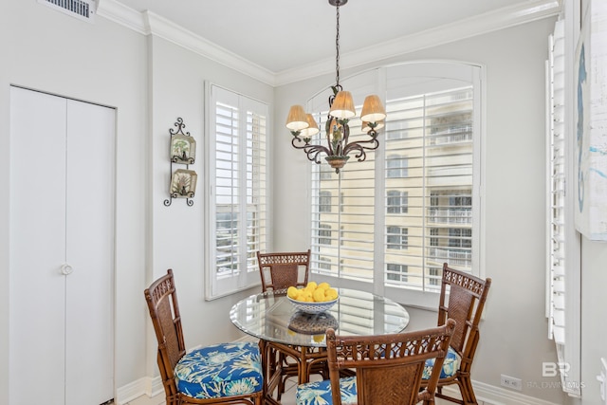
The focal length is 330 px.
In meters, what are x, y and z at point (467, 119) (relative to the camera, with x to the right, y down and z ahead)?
(1.31, -0.67, 2.61)

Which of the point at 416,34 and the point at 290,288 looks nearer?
the point at 290,288

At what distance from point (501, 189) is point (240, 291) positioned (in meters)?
2.56

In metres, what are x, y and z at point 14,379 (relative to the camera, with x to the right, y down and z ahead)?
(-1.77, 1.09, 1.99)

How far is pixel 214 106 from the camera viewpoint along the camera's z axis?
121 inches

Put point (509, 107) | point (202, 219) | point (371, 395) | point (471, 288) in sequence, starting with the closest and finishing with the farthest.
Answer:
point (371, 395), point (471, 288), point (509, 107), point (202, 219)

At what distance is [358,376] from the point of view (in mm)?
1298

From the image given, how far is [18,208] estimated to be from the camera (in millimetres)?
2025

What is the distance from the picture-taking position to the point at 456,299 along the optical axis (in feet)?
7.28

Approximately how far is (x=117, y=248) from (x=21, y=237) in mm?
577

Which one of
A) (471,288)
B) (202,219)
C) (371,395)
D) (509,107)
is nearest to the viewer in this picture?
(371,395)

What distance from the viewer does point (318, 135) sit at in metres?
3.45

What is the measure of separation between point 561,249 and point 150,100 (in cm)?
298

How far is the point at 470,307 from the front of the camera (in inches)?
80.2

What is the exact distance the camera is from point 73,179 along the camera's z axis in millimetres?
2283

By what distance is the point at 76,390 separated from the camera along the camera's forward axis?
2.28 m

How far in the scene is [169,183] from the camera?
2.74 meters

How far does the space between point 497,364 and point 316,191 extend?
2.15 meters

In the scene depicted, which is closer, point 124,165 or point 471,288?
point 471,288

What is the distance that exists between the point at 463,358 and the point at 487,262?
846 mm

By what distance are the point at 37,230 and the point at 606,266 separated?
2912 mm

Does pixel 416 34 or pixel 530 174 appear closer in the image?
pixel 530 174

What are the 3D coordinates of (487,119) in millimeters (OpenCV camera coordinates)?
(1433, -648, 2529)
